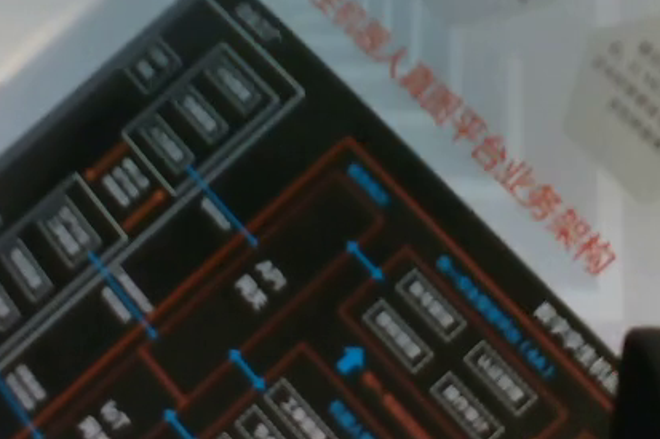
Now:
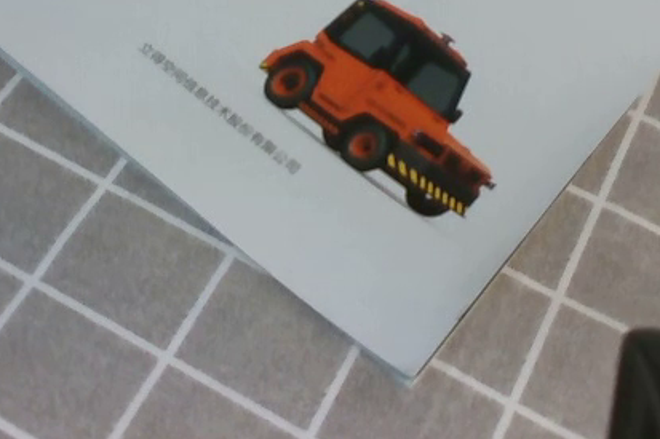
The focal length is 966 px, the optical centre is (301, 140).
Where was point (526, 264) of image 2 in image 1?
out of view
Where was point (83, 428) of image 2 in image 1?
out of view
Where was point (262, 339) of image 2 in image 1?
out of view
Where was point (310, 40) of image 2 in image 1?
out of view
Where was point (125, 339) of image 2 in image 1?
out of view
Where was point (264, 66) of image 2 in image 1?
out of view
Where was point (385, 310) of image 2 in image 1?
out of view
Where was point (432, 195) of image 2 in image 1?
out of view
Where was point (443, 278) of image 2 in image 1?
out of view
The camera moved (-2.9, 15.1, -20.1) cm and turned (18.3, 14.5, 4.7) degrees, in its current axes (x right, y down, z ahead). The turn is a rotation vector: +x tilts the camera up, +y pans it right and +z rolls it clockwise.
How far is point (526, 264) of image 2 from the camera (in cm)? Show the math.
Same point in image 1: out of view, so can't triangulate
Depth ~ 30.9 cm
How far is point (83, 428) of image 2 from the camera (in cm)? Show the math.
Same point in image 1: out of view, so can't triangulate
Depth ~ 27.2 cm
